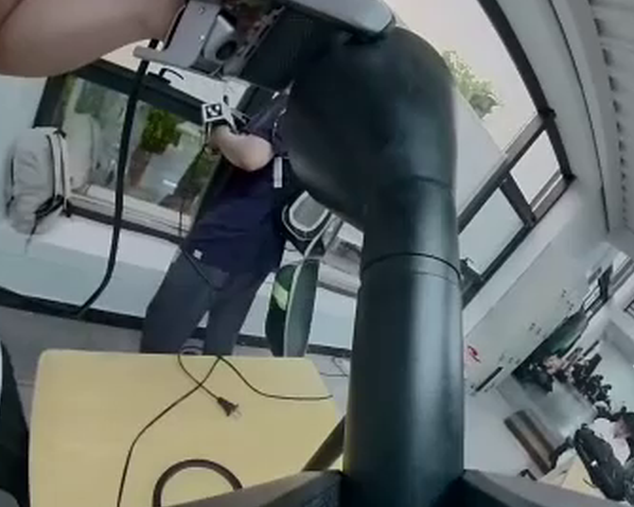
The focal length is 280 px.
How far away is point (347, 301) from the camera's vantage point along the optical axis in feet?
7.224

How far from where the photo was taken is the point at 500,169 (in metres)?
2.021

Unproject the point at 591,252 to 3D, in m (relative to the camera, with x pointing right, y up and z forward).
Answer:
(3.331, 0.244, 2.591)

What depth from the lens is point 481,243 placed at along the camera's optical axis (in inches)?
95.94

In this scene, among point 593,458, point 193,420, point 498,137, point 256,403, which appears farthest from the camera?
point 498,137

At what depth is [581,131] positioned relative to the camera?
5.469 ft

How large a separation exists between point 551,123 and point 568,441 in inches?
104.64

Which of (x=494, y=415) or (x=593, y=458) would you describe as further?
(x=494, y=415)

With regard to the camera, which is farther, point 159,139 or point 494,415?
point 494,415

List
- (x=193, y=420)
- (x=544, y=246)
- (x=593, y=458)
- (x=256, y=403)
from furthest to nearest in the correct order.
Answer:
(x=544, y=246), (x=593, y=458), (x=256, y=403), (x=193, y=420)

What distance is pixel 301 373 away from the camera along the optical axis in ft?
2.291

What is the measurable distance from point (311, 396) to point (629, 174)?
3.251 metres

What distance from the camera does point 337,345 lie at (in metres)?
2.201

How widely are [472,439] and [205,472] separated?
7.979 feet

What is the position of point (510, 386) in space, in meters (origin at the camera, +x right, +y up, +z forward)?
(2.507, -1.678, 2.889)

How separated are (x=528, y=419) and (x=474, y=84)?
3519 mm

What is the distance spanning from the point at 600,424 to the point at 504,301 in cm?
146.7

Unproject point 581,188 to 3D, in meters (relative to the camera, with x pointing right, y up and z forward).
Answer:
(2.522, 0.847, 2.149)

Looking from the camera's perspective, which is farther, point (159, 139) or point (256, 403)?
point (159, 139)

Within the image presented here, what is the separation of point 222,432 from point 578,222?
3360 mm

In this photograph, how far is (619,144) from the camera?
161.5 centimetres

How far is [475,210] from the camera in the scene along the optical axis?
7.032 feet

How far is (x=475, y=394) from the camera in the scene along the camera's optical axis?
258.2 cm
